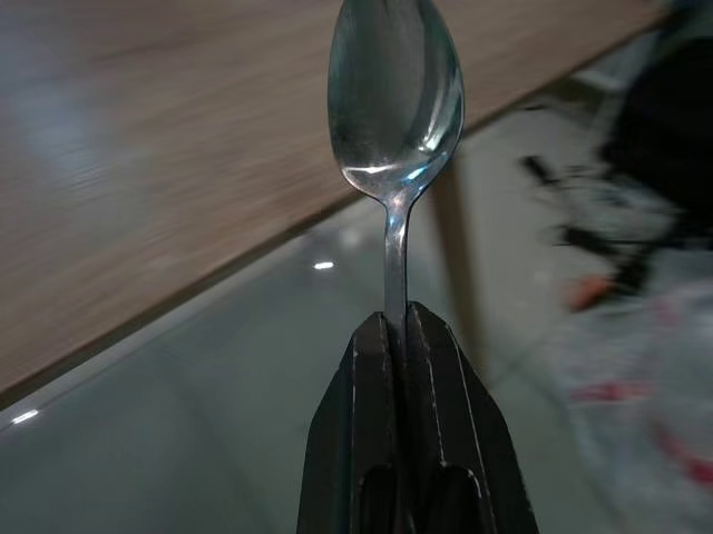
Q1. Does the silver spoon at x=394, y=99 lie beyond 50 millimetres of the camera? Write 1 for yes and 0 for no.
A1. 1

Q2. Which would the camera see as farther away: point x=316, y=442 or point x=568, y=392?
A2. The farther one is point x=568, y=392.

Q3. How much farther off is point x=652, y=297 than point x=383, y=146?
A3. It's 799 millimetres deeper.

